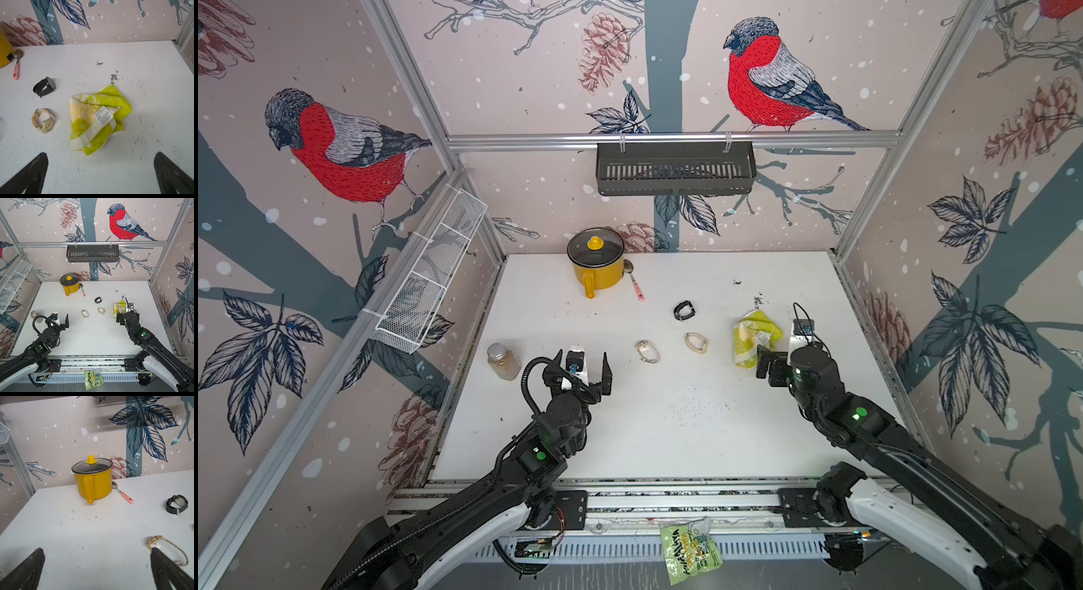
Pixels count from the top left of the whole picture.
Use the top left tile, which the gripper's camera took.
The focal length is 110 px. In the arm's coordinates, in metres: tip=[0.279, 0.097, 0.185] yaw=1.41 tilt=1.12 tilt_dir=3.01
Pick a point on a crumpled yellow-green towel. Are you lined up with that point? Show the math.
Crumpled yellow-green towel: pixel (97, 117)
Going straight down, the gripper lands at: (106, 174)
Offset right in the picture ≈ -0.014 m
Offset up in the picture ≈ 0.087 m
Picture right, in the arm's axes = (cos(yaw), sin(yaw)) = (cos(1.41), sin(1.41)) = (0.160, 0.987)
Picture up, in the arm's axes = (-sin(yaw), cos(yaw)) = (-0.987, 0.160)
Move = offset right × picture right + offset up × picture up = -0.014 × (0.160, 0.987) + 0.087 × (-0.987, 0.160) = (-0.088, 0.000) m
New position = tip + move = (0.279, 0.097) + (-0.088, 0.000) = (0.191, 0.097) m
Length of the move = √((-0.088)² + 0.000²) = 0.088 m
Lined up (within 0.02 m)? 0.088 ≥ 0.02, so no
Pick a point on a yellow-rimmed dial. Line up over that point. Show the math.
Yellow-rimmed dial: pixel (47, 125)
Going straight down, the gripper lands at: (106, 174)
Offset right in the picture ≈ -0.148 m
Offset up in the picture ≈ 0.095 m
Picture right, in the arm's axes = (cos(yaw), sin(yaw)) = (cos(1.41), sin(1.41)) = (0.160, 0.987)
Picture up, in the arm's axes = (-sin(yaw), cos(yaw)) = (-0.987, 0.160)
Move = offset right × picture right + offset up × picture up = -0.148 × (0.160, 0.987) + 0.095 × (-0.987, 0.160) = (-0.117, -0.131) m
New position = tip + move = (0.279, 0.097) + (-0.117, -0.131) = (0.162, -0.034) m
Length of the move = √((-0.117)² + (-0.131)²) = 0.176 m
Lined up before moving (within 0.02 m)? 0.176 ≥ 0.02, so no
